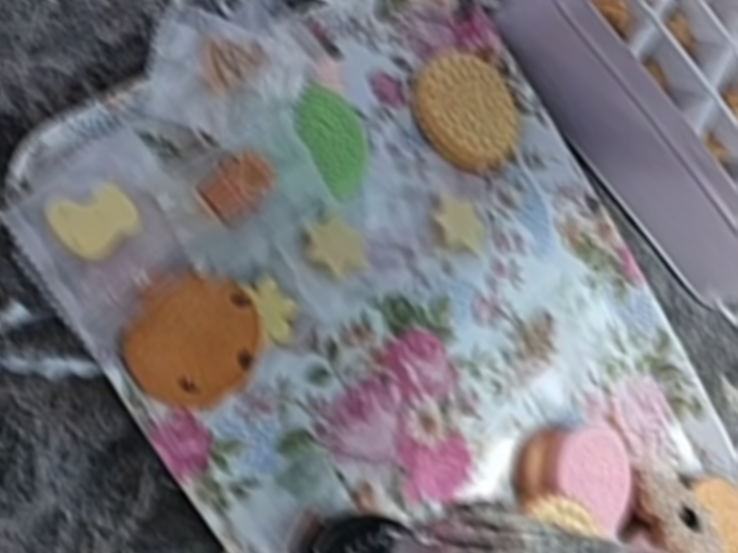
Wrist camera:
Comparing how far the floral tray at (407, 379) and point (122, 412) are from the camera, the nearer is point (122, 412).
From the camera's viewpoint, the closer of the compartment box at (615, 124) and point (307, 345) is point (307, 345).
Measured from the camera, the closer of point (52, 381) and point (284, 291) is point (52, 381).
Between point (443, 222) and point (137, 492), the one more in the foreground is point (137, 492).
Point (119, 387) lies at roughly 238 mm from the camera.
